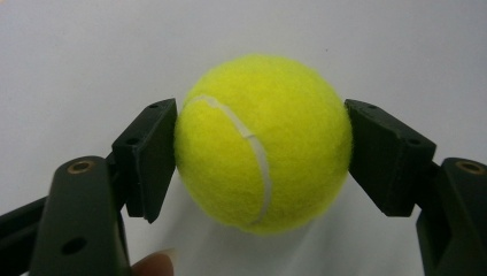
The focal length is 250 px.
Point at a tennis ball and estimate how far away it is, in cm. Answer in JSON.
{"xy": [262, 139], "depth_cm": 7.8}
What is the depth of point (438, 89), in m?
0.149
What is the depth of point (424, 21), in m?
0.163
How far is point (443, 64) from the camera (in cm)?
15.4
